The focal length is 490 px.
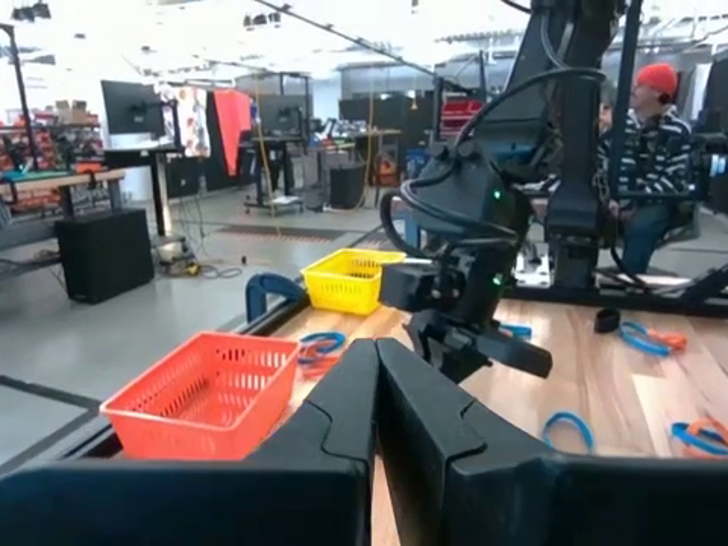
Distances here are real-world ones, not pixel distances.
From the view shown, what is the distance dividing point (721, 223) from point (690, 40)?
5.144 feet

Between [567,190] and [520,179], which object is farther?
[567,190]

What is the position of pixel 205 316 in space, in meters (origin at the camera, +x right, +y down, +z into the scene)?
(-1.008, 0.274, 3.060)

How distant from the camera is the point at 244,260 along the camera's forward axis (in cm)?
425.3

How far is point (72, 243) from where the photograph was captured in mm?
3222

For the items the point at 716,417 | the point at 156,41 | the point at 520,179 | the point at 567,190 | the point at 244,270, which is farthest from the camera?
the point at 156,41

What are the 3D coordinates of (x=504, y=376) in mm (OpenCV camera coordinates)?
(145, 108, 518)

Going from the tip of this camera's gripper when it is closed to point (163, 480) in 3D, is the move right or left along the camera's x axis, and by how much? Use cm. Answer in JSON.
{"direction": "left", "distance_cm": 1.8}

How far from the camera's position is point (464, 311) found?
0.420m

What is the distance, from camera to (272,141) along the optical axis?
208.42 inches

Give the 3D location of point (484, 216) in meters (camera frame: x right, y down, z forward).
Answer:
(0.088, -0.042, 0.370)

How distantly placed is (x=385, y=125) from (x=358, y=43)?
85.1 cm

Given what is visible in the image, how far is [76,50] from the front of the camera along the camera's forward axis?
14.281 feet

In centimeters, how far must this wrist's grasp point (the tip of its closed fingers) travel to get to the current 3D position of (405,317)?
56.7

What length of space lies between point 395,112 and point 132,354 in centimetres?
373.5

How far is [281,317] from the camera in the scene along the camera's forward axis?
2.149 ft

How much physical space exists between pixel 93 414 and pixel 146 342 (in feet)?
2.482

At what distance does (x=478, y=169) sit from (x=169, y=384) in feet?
1.022

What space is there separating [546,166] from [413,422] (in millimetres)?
384

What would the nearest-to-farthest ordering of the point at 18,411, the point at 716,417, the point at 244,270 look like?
the point at 716,417
the point at 18,411
the point at 244,270

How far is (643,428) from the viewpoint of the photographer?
42.9cm

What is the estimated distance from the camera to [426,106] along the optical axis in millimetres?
5126

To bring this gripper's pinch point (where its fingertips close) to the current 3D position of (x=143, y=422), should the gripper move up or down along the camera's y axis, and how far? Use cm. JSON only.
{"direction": "down", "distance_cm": 8.9}

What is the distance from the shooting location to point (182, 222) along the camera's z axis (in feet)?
17.904

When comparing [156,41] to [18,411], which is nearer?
[18,411]

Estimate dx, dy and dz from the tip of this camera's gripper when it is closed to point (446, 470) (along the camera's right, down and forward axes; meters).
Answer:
(0.007, 0.004, -0.050)
